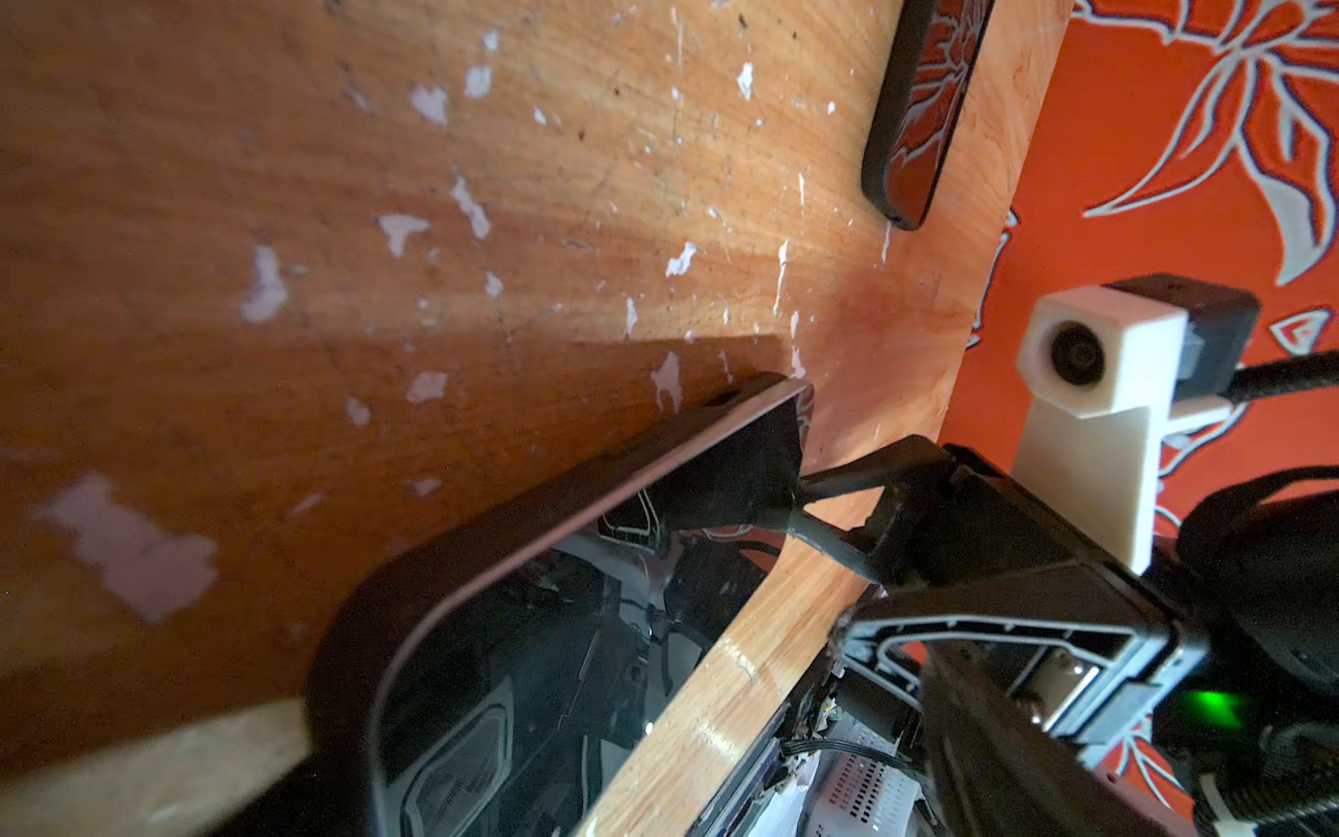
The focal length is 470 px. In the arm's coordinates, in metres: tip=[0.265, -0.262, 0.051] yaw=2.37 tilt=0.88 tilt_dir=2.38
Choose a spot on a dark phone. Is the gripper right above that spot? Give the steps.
Dark phone: at (913, 79)
Where the gripper would land: (557, 579)
Gap right in the image: about 0.163 m
Gap up in the image: about 0.110 m
Image right, in the arm's axes = (cos(yaw), sin(yaw)) = (cos(2.37), sin(2.37)) = (-0.717, 0.697)
Image up, in the arm's axes = (-sin(yaw), cos(yaw)) = (-0.697, -0.717)
Move = gap right * image right + gap up * image up = 0.163 * (-0.717, 0.697) + 0.110 * (-0.697, -0.717) = (-0.194, 0.035) m
New position = tip + move = (0.265, -0.262) + (-0.194, 0.035) = (0.071, -0.227) m
Distance to move = sqrt((-0.194)^2 + 0.035^2) = 0.197 m
Lined up (within 0.02 m)? 0.197 >= 0.02, so no
